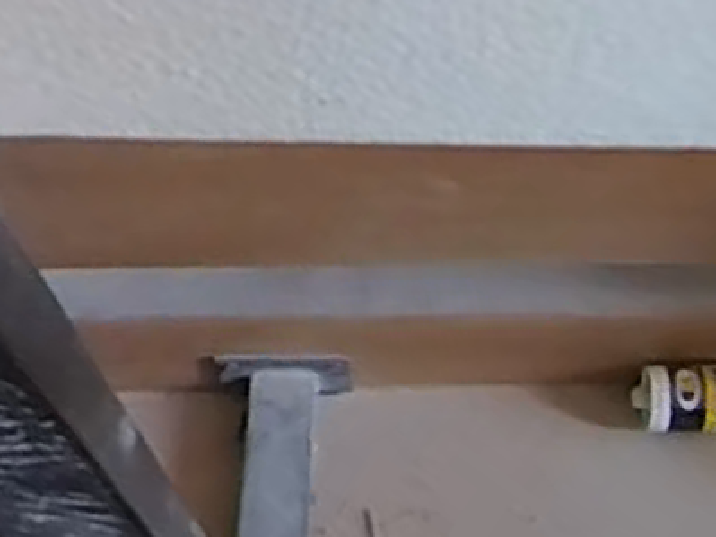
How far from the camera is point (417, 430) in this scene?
0.89 metres

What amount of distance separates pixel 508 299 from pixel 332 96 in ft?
2.39

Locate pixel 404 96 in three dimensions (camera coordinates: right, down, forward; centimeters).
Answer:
(0.4, -1.4, 9.6)

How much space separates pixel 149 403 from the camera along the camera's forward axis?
907mm

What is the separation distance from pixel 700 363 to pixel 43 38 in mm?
820

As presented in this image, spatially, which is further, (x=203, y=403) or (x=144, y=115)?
(x=203, y=403)

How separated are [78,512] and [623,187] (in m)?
0.43

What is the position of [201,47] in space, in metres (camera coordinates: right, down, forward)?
(-0.012, -0.017, 0.093)

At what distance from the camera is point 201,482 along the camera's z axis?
86.7cm

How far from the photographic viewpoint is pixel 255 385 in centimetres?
88.2

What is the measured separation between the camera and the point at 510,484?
861 mm

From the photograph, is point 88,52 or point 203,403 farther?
point 203,403

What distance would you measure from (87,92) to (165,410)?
82.6 centimetres

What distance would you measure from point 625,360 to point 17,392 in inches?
26.01

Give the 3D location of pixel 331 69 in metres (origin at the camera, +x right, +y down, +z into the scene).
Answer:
(-0.002, -0.016, 0.094)

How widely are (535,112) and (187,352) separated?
2.554 ft

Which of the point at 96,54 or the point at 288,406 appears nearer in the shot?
the point at 96,54

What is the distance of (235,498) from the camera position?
85.3cm

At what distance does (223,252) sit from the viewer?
771 millimetres

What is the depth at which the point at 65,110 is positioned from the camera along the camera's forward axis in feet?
0.32

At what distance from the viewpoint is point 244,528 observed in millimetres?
822
